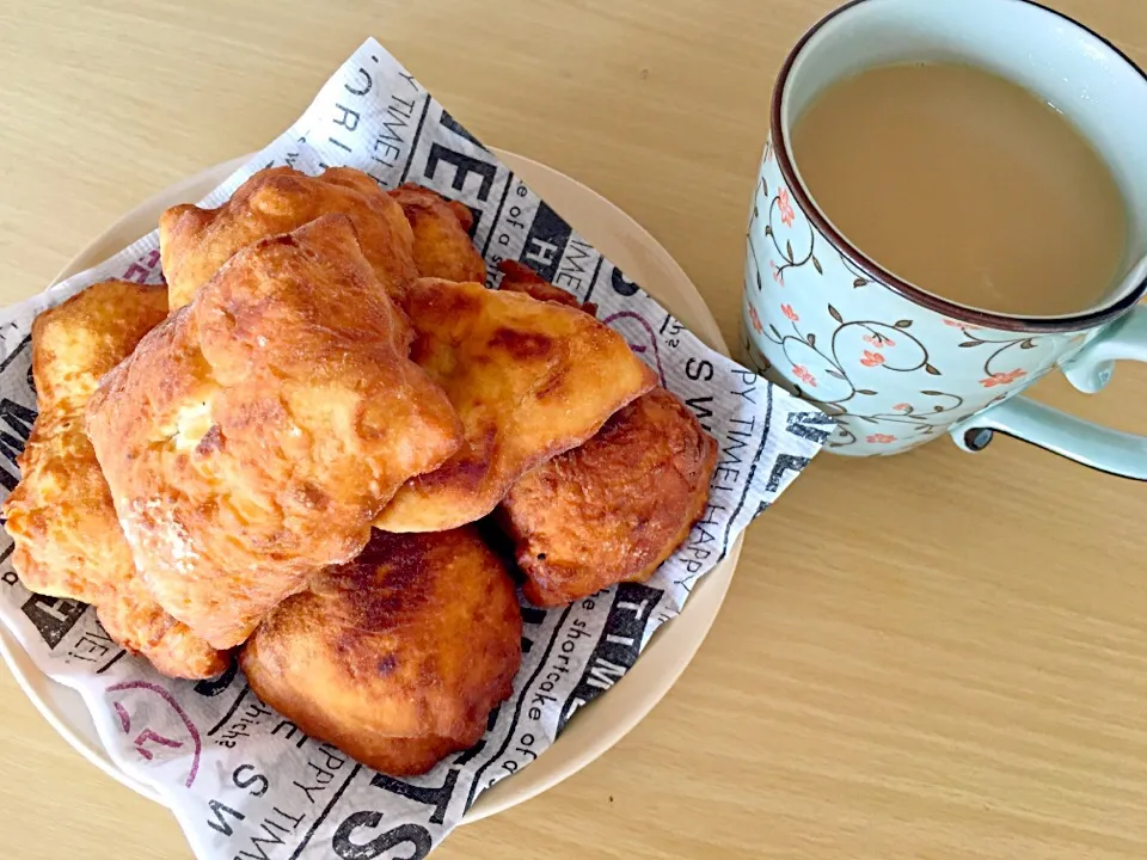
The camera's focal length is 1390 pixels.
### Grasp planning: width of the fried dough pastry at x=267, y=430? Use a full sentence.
Width-wise, the fried dough pastry at x=267, y=430 comes in at 8.2 cm.

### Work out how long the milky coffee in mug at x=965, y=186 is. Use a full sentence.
Physically, the milky coffee in mug at x=965, y=186 is about 7.8 cm in length.

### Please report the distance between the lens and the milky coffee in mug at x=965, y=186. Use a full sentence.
The estimated depth of the milky coffee in mug at x=965, y=186 from the camera is 31.2 cm.

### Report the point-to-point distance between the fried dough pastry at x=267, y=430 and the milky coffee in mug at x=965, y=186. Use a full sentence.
The distance of the fried dough pastry at x=267, y=430 from the milky coffee in mug at x=965, y=186 is about 16.3 cm.

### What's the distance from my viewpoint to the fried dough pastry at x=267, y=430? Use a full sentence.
The distance from the camera to the fried dough pastry at x=267, y=430 is 27.4 cm.

